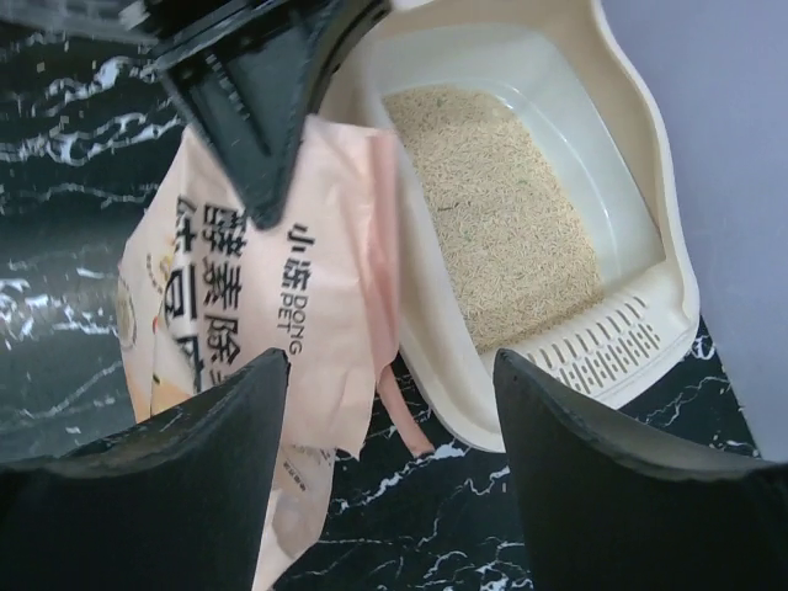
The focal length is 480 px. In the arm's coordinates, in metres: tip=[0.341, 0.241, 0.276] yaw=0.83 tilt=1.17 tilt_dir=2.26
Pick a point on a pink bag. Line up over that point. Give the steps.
Pink bag: at (214, 289)
Going straight down, the gripper lands at: (297, 409)
Offset right in the picture ≈ -0.059 m
Offset up in the picture ≈ 0.047 m
Picture right, in the arm's axes = (cos(yaw), sin(yaw)) = (cos(0.83), sin(0.83)) = (0.675, 0.738)
Picture up, in the arm's axes = (-sin(yaw), cos(yaw)) = (-0.738, 0.675)
Move = offset right × picture right + offset up × picture up = -0.059 × (0.675, 0.738) + 0.047 × (-0.738, 0.675) = (-0.075, -0.012) m
Target = tip + move = (0.341, 0.241) + (-0.075, -0.012) = (0.266, 0.229) m
Distance to move = √((-0.075)² + (-0.012)²) = 0.076 m
Lined up before the move (within 0.02 m)? 0.076 ≥ 0.02, so no
